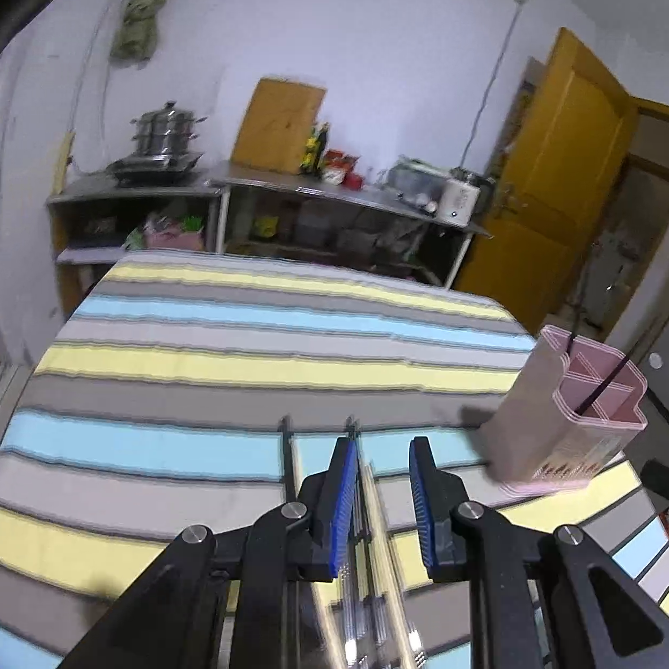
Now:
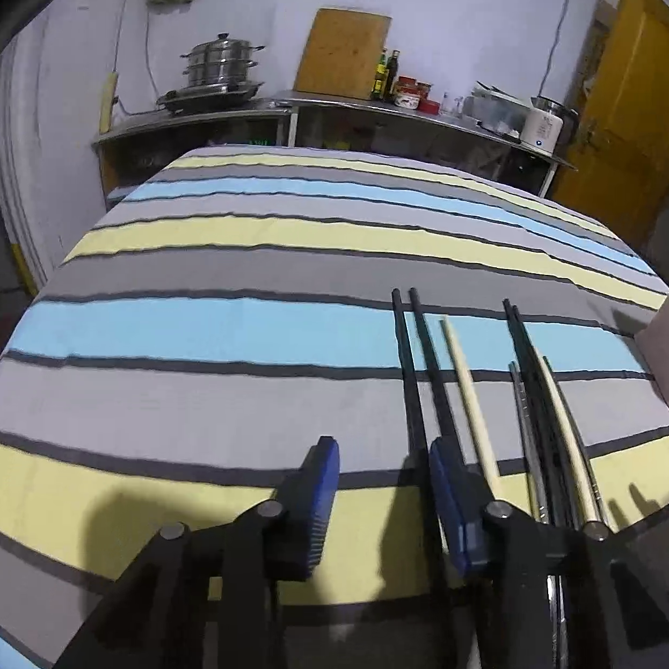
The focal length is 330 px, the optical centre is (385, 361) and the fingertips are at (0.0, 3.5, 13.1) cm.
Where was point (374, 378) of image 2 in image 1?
[244, 484]
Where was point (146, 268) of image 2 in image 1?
[100, 395]
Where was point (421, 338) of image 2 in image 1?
[284, 452]
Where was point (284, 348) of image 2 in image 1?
[191, 461]
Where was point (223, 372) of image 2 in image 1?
[157, 478]
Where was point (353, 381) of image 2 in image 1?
[231, 486]
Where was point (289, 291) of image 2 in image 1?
[197, 420]
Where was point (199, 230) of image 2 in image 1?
[134, 359]
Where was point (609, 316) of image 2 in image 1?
[454, 414]
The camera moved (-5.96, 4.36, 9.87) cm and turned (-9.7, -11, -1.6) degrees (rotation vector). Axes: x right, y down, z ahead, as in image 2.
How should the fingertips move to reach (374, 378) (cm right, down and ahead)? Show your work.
Match in image 1: (244, 484)
Lens distortion: too large to triangulate
Depth ≈ 15.5 cm
Right of the camera = (x - centre x) · depth / focal length = (374 - 385) · 15.5 / 330 = -0.5 cm
Down from the camera = (y - centre y) · depth / focal length = (378 - 361) · 15.5 / 330 = 0.8 cm
Offset = (right, down, depth) - fingertips = (-0.5, 0.8, 15.5) - (0.0, 3.5, 13.1) = (-0.5, -2.7, 2.4) cm
Between the fingers? no
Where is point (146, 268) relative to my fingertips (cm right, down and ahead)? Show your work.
Match in image 1: (100, 395)
Lens distortion: too large to triangulate
Depth ≈ 17.1 cm
Right of the camera ≈ -15.9 cm
Down from the camera ≈ -6.2 cm
Offset = (right, down, depth) - fingertips = (-15.9, -6.2, 17.1) - (0.0, 3.5, 13.1) = (-15.9, -9.7, 4.0) cm
Between the fingers? no
